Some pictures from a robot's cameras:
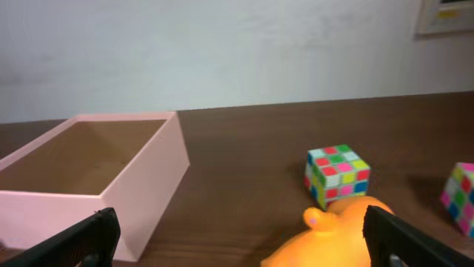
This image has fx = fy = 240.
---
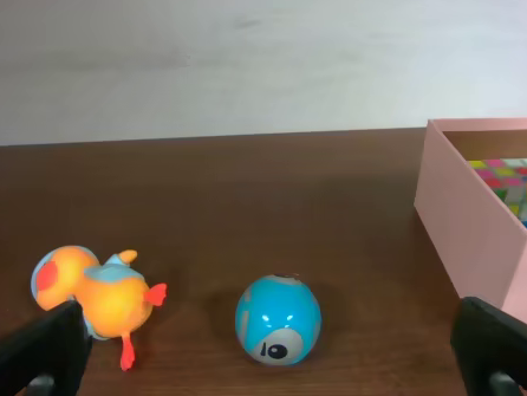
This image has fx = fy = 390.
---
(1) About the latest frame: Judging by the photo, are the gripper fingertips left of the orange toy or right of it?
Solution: right
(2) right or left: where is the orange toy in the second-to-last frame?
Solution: right
